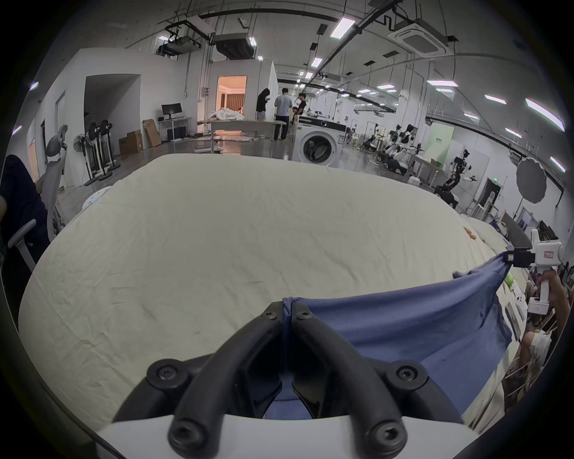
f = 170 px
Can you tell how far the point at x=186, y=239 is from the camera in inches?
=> About 12.1 in.
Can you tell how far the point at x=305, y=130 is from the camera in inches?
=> About 67.8 in.
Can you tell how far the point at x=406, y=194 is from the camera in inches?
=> About 30.4 in.
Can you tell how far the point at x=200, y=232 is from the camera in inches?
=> About 13.1 in.
